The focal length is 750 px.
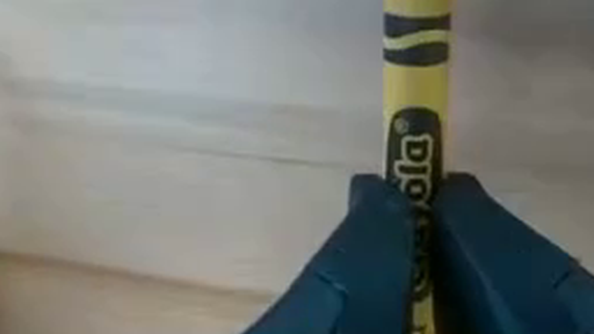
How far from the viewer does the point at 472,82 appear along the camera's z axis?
13.1cm

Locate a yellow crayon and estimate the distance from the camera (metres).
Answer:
(414, 77), 0.097 metres

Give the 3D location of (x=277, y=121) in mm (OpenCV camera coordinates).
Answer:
(-4, -9, 144)

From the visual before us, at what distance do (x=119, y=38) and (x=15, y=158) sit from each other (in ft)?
0.123

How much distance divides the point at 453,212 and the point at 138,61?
8.0 centimetres

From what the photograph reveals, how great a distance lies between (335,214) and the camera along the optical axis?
0.480ft

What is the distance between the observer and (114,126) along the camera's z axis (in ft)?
0.506

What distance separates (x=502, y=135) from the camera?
0.435ft

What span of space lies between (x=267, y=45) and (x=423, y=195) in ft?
0.176

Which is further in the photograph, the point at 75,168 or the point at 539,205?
the point at 75,168

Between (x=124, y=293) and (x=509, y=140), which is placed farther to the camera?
(x=124, y=293)

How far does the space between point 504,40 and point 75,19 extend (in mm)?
83

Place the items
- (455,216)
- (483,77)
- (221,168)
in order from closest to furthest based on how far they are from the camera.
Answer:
(455,216), (483,77), (221,168)

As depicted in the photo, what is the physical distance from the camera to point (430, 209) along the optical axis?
0.095 m

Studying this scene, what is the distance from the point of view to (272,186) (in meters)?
0.148

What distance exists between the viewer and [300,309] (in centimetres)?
6.9

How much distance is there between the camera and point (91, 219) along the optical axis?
16.3cm

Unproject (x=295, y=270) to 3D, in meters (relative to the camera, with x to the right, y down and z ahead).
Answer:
(0.000, 0.020, 0.153)
